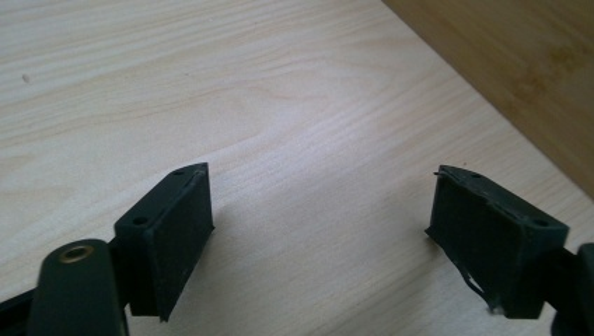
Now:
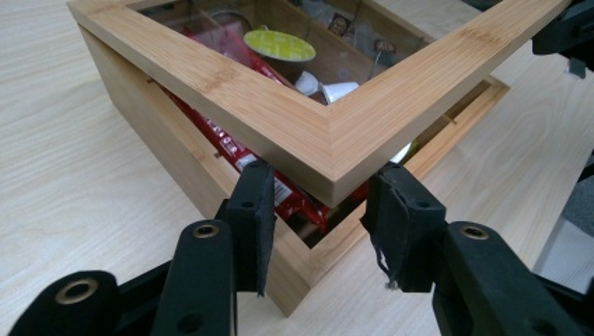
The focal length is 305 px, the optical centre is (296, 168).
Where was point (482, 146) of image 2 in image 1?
out of view
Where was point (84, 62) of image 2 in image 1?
out of view
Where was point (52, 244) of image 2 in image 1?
[284, 111]
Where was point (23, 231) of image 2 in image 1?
[244, 88]
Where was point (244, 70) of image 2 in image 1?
moved
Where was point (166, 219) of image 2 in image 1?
[441, 108]
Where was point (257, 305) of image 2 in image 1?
out of view
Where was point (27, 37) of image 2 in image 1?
out of view
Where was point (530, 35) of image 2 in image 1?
moved
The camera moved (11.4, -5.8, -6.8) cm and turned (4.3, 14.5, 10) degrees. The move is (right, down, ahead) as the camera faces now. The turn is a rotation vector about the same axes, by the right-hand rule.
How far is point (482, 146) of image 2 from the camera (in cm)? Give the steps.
Match in image 1: out of view, so can't triangulate
Estimated depth ≈ 30.2 cm
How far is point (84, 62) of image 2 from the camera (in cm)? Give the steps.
Match in image 1: out of view, so can't triangulate
Estimated depth ≈ 28.7 cm
